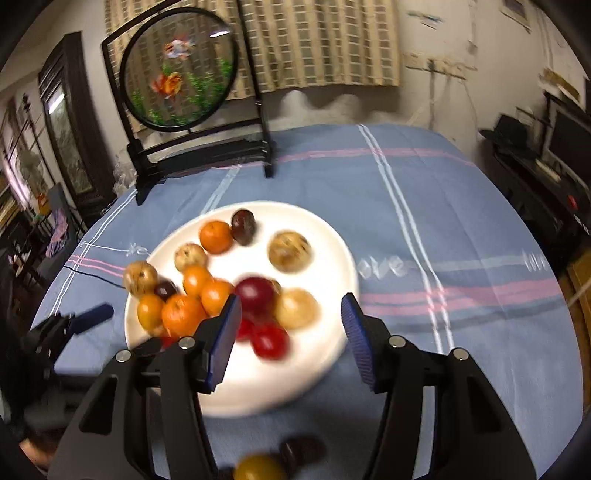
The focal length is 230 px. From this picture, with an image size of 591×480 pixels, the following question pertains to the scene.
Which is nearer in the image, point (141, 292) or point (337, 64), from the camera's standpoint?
point (141, 292)

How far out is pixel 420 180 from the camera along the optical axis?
32.2cm

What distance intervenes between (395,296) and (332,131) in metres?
0.461

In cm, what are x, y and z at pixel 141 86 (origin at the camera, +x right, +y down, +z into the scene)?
(-33.9, -34.9, 33.5)

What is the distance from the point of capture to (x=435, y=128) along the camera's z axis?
86.8 centimetres

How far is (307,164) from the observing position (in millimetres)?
424

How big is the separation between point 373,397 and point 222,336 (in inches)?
5.44

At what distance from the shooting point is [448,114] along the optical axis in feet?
2.617

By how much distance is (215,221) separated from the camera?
27.7 cm

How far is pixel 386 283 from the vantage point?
0.698 ft

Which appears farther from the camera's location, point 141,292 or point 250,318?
point 141,292

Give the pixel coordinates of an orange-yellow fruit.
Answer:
(259,468)

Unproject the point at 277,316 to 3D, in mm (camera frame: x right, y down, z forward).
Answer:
(-12, 63, 183)

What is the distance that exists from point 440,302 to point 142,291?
30.9 centimetres

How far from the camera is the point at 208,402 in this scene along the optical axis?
0.135 m

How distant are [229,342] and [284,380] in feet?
0.289

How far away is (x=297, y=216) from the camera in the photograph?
0.891ft

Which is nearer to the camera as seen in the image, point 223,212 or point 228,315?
point 228,315
